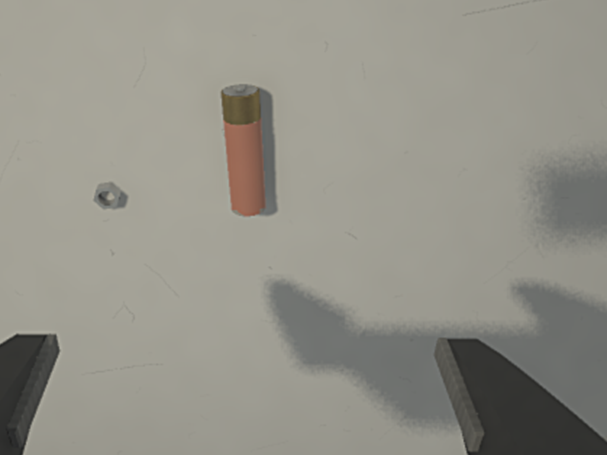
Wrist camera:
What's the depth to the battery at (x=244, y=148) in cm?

22.1

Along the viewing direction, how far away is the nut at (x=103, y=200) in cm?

24.1

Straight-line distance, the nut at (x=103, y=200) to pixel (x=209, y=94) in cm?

6.4

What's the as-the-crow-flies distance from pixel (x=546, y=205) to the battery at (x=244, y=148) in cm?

13.4

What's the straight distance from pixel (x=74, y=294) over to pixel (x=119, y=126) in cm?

8.8

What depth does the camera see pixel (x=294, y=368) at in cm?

30.3

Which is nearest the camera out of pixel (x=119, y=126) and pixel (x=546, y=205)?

pixel (x=119, y=126)

